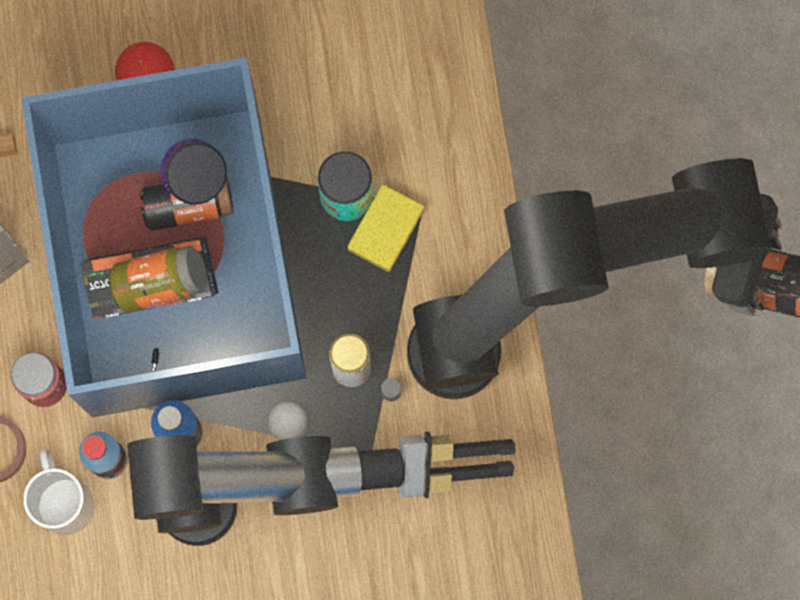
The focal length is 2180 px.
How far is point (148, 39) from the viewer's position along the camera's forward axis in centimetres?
309.8

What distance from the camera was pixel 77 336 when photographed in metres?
2.918

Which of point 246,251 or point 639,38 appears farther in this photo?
point 639,38

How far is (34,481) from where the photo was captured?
9.438 ft

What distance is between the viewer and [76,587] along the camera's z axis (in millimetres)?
2954

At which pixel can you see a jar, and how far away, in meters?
(178, 212), 2.937 meters

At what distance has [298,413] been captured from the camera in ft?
9.671

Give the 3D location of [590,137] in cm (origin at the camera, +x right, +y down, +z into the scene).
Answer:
(33.6, -28.7, 384.3)

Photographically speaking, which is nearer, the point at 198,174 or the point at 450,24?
the point at 198,174

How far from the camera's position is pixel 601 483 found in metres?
3.729

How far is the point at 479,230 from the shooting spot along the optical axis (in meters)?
3.046

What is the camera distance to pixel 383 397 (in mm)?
2996

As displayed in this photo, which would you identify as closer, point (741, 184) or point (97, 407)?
point (741, 184)

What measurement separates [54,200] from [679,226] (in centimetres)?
91.4

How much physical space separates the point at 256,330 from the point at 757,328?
3.675ft

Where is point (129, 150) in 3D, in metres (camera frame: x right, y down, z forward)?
(-0.381, -0.210, 3.063)

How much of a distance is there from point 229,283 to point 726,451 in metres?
1.106

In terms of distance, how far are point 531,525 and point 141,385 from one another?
572mm
